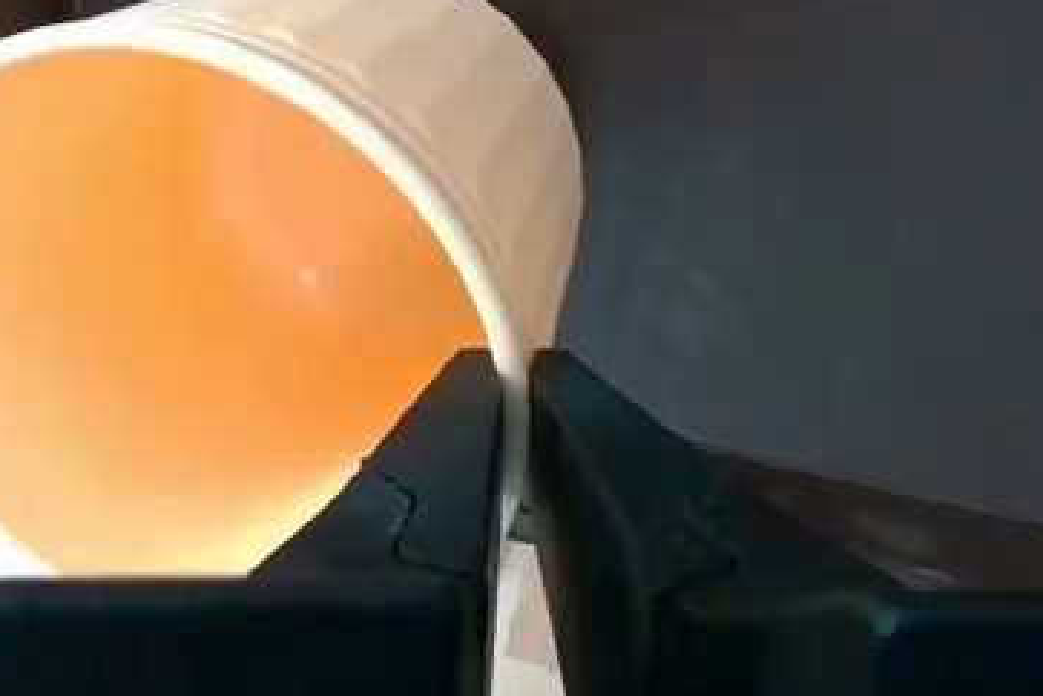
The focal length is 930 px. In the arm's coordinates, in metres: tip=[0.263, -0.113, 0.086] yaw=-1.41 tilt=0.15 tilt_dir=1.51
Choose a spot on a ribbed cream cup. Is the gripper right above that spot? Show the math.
Ribbed cream cup: at (188, 274)
Where the gripper would land: (549, 196)
Error right in the image ≈ -0.064 m
Error up in the image ≈ -0.008 m
Image right, in the arm's axes = (cos(yaw), sin(yaw)) = (cos(-1.41), sin(-1.41)) = (0.160, -0.987)
Image up, in the arm's axes = (-sin(yaw), cos(yaw)) = (0.987, 0.160)
Move = error right * image right + error up * image up = -0.064 * (0.160, -0.987) + (-0.008) * (0.987, 0.160) = (-0.018, 0.062) m
New position = tip + move = (0.263, -0.113) + (-0.018, 0.062) = (0.245, -0.051) m
Distance to move = sqrt((-0.018)^2 + 0.062^2) = 0.065 m
Lined up (within 0.02 m)? 0.065 >= 0.02, so no
